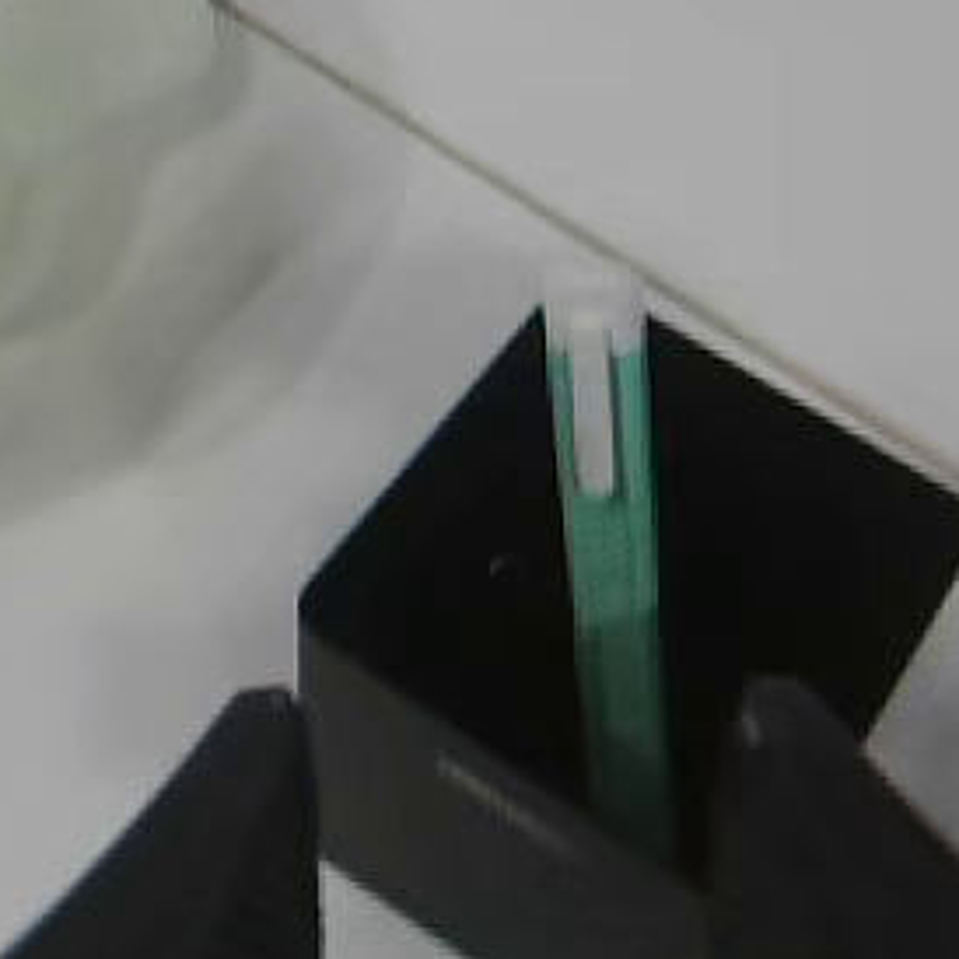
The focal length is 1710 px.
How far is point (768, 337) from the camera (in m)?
0.388
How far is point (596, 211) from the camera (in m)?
0.404
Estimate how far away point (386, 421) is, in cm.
36.8
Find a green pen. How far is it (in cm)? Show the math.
Position in the image: (600, 327)
Opposite edges: (568, 567), (656, 562)
Span in the image = √((656 - 568)² + (567 - 562)²) = 88 px
Physical span ≈ 1.3 cm
Distance from the camera = focal length · physical span / span in the image = 1710 · 1.3 / 88 = 25.3 cm
